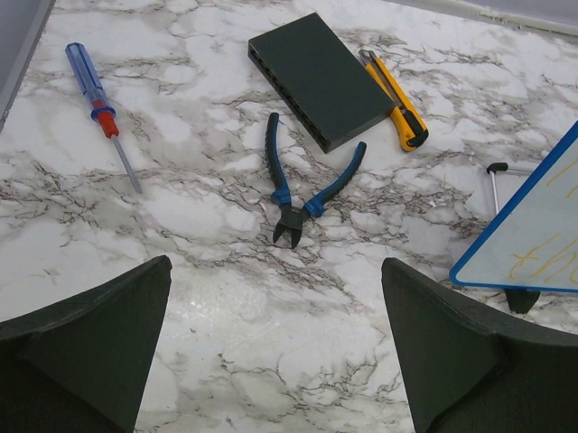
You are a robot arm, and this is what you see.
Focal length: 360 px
- How far forward of the tool tip is the whiteboard seen at x=526, y=250, along the tool axis (centimeters)?
= 10.0
- Does the whiteboard seen at x=526, y=250 sit on the left-hand side of the gripper in this picture?
= no
